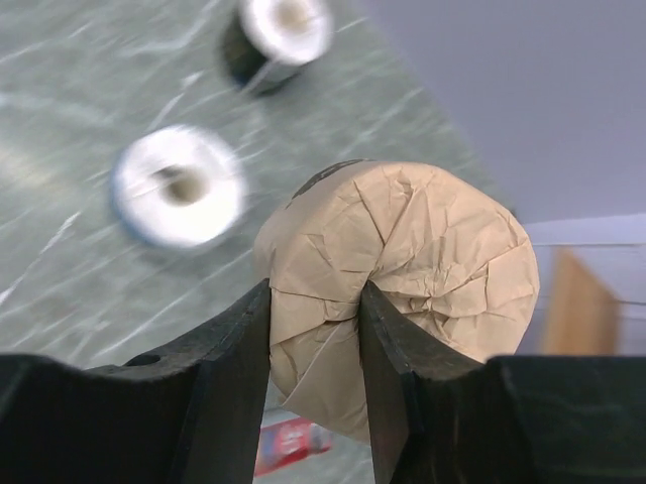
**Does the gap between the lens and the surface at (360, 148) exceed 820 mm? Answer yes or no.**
No.

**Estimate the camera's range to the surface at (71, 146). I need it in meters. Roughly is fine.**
0.40 m.

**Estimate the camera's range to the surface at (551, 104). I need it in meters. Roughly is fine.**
0.60 m.

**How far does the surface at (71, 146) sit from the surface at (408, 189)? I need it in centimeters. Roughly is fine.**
40 cm.

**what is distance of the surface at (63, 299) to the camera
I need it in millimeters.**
389 mm.

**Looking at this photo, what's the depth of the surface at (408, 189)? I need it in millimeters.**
141 mm.

